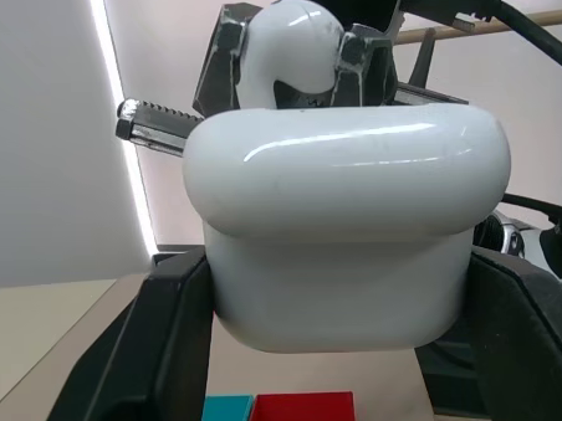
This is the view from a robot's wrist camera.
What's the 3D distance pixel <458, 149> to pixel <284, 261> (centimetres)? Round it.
4 cm

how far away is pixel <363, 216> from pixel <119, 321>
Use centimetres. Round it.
4 cm

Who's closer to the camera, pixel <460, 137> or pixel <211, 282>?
pixel <460, 137>

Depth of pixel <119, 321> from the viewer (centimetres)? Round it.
7 cm

